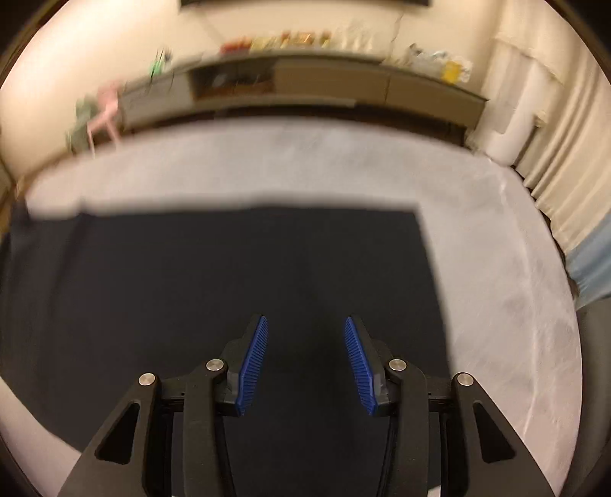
(1) What's the distance to the spot at pixel (184,85) from the camera position? Round it.
Solution: 106 cm
(2) Could you estimate how far the spot at (496,244) is from the camera? Round it.
Solution: 25 cm
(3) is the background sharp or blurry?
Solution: the background is quite blurry and out of focus.
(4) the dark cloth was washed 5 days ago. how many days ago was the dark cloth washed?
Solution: it was washed 5 days ago.
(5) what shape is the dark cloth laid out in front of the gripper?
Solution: roughly rectangular
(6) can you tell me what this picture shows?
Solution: a two-fingered gripper with blue pads is held over a dark cloth on a pale surface, with a long low cabinet and curtains blurred in the background.
